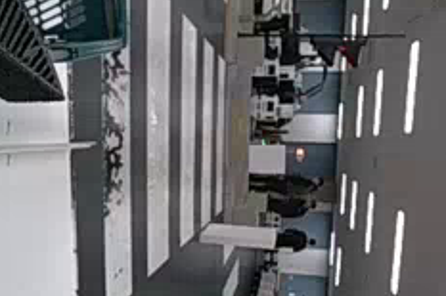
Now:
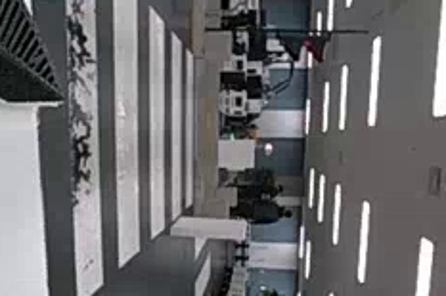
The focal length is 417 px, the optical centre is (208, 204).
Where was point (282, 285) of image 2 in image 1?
[311, 292]
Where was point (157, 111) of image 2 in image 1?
[189, 119]
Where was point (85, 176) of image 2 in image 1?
[116, 186]
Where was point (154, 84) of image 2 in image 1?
[185, 92]
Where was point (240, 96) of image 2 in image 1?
[271, 101]
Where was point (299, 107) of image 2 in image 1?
[332, 111]
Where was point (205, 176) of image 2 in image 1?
[235, 184]
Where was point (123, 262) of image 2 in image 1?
[152, 270]
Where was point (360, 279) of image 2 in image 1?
[393, 291]
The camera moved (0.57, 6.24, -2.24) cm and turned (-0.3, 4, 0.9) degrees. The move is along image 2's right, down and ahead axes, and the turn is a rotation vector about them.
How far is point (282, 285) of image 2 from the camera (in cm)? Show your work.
Match in image 1: (311, 292)
Lens distortion: small
Corrected for the turn = (311, 292) rotated by (0.3, -4, -0.9) degrees = (282, 287)
Disparity in y = 287 − 285 = 2 px, too small to triangulate
Depth by eye ≈ 1292.1 cm
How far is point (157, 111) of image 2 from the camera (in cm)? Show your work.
Match in image 1: (189, 119)
Lens distortion: small
Corrected for the turn = (189, 119) rotated by (0.3, -4, -0.9) degrees = (158, 117)
Disparity in y = 117 − 111 = 6 px, too small to triangulate
Depth by eye ≈ 428.6 cm
